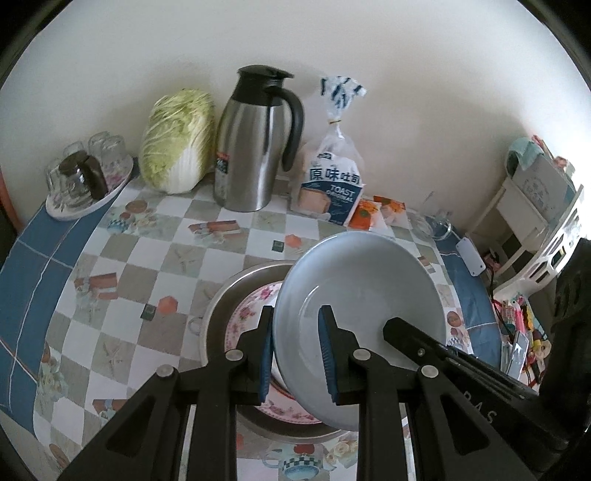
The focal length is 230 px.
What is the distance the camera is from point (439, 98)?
36.9 centimetres

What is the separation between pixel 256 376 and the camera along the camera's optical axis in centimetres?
7.2

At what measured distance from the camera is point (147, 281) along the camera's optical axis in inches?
11.63

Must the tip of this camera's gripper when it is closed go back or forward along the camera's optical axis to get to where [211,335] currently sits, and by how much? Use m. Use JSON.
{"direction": "forward", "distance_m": 0.093}

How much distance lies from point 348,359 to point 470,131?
2.245 feet

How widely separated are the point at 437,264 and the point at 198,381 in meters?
0.581

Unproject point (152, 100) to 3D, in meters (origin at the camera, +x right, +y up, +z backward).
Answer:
(-0.340, 0.367, -0.370)

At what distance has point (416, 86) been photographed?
358mm

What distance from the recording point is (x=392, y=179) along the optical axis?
21.99 inches

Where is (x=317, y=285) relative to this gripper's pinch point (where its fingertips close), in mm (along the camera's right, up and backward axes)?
(15, 15, -16)

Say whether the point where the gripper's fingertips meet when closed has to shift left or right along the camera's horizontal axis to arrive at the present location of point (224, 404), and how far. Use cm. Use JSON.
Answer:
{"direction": "left", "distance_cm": 2.0}

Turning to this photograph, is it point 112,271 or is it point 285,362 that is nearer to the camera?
point 285,362

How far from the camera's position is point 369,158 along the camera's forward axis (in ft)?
1.693

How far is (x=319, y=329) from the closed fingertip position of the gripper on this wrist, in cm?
2.5

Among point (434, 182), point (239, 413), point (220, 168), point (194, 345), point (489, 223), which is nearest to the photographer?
point (239, 413)

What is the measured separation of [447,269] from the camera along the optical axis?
0.491 metres

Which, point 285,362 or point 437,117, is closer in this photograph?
point 285,362

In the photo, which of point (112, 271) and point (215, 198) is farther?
point (215, 198)

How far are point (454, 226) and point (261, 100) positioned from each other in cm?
74.2

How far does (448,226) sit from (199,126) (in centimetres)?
58.0

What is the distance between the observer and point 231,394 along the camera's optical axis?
0.061m

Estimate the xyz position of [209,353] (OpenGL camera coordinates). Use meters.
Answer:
(-0.088, -0.103, -0.208)

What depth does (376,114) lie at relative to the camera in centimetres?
42.7

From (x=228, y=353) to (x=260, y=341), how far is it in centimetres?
1.6

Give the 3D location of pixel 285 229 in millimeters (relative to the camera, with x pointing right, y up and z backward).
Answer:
(-18, 48, -436)

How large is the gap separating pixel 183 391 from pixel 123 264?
0.341 meters

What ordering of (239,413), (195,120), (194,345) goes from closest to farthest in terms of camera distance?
(239,413) → (194,345) → (195,120)
